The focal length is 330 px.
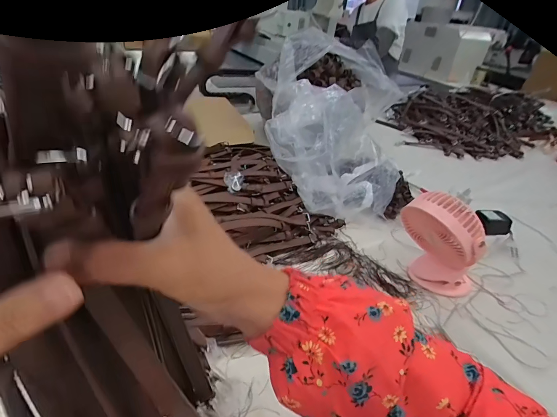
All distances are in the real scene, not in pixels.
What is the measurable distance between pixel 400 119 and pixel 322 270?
90.6 centimetres

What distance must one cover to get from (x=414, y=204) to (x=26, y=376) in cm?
55.1

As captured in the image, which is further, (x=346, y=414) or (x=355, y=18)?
(x=355, y=18)

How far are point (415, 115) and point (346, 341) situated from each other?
1241 mm

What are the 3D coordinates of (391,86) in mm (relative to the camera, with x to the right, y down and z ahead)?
(305, -328, 886)

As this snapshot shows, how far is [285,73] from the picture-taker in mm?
878

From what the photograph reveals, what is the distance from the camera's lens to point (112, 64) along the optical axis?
0.150 metres

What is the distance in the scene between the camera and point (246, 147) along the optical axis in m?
0.905

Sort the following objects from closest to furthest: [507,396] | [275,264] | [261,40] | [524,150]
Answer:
[507,396], [275,264], [524,150], [261,40]

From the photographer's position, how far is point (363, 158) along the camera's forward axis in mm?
800

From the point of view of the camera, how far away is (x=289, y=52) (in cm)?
90.1

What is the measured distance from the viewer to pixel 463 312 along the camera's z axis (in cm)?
57.0

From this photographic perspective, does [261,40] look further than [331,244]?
Yes

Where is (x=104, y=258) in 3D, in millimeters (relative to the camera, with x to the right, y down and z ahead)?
(-87, 25, 165)

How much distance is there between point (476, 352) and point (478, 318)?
84mm

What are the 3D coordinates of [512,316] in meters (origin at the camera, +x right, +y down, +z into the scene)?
(0.415, 0.192, 0.584)

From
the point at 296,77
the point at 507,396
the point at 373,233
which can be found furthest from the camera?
the point at 296,77

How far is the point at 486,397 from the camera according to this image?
0.240m

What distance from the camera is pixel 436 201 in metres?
0.545

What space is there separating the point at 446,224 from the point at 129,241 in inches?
19.27

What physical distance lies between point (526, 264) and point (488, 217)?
241 millimetres

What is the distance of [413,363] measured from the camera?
0.235 m

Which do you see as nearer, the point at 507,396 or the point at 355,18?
the point at 507,396
